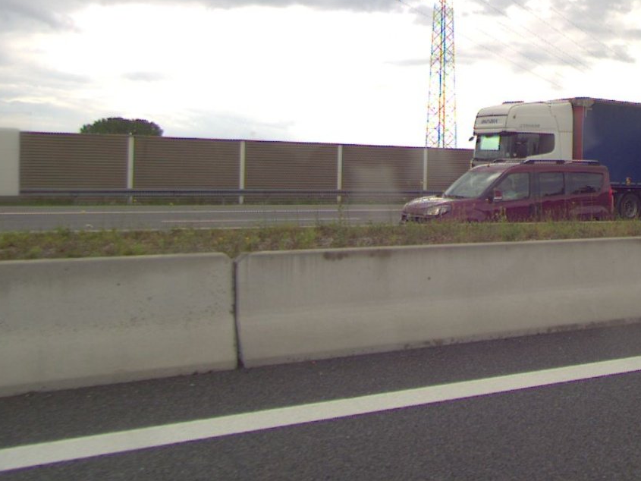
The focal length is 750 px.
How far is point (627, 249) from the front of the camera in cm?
723

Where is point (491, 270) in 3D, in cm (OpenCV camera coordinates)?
(154, 27, 665)

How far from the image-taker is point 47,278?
17.9ft

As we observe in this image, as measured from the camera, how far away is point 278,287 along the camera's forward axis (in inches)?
235

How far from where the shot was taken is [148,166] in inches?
1414

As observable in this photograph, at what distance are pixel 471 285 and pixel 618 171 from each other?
10.3 metres

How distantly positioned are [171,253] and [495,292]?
2807 millimetres

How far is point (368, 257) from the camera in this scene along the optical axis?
20.5 feet

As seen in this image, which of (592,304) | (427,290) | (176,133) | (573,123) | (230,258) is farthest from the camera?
(176,133)

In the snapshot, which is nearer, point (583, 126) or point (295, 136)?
point (583, 126)

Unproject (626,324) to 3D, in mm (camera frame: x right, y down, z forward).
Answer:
(2906, 790, 6827)

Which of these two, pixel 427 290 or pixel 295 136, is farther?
pixel 295 136

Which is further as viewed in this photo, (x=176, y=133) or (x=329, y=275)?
(x=176, y=133)

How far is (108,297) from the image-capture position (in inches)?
219

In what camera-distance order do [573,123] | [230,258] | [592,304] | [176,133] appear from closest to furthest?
[230,258]
[592,304]
[573,123]
[176,133]

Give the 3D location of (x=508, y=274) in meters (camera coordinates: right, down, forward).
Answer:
(1.71, 0.31, 6.71)

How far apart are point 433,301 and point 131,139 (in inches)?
1221

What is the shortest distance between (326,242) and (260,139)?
30611 mm

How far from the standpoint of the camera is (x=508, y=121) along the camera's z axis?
75.4 feet

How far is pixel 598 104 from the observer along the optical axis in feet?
76.4

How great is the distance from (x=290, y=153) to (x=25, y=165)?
11.5 metres

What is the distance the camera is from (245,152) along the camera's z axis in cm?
3739

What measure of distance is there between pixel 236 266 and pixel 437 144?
36.0m
